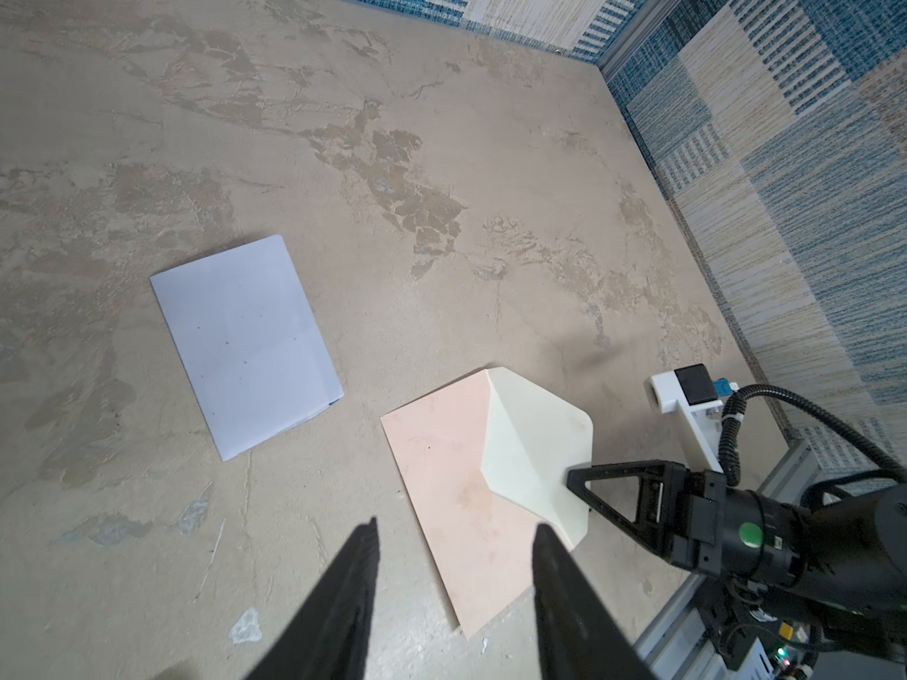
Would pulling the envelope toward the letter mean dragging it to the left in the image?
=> Yes.
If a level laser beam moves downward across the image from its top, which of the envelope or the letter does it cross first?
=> The letter.
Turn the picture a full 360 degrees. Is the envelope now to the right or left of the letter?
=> Right.
